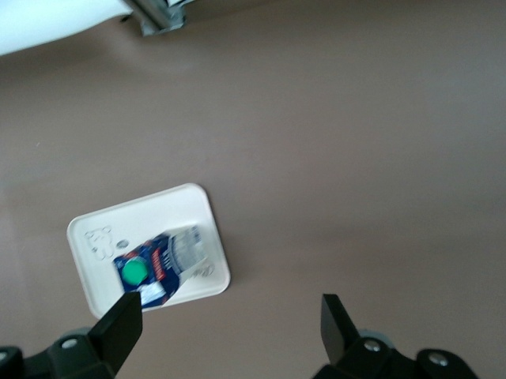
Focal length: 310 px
How much left-right adjustment before the fingers are lined up with the green cap?
Something like 151 mm left.
